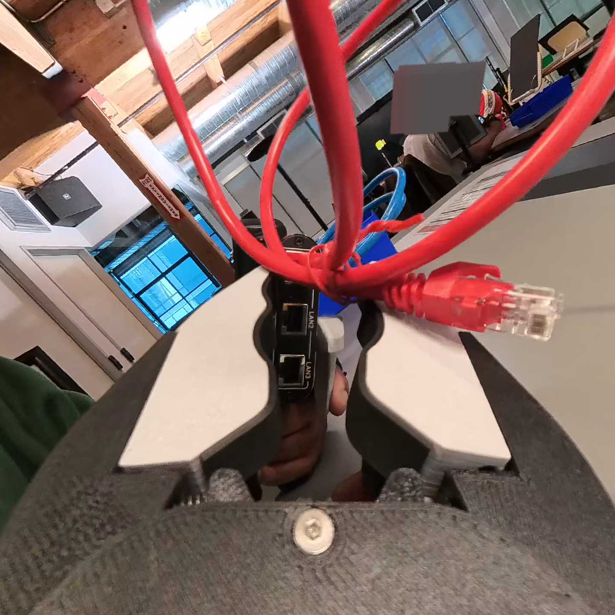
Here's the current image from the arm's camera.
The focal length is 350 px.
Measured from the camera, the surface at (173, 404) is 7.6 cm away.
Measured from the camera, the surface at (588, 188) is 32.9 cm away.
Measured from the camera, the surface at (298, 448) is 24.5 cm away.
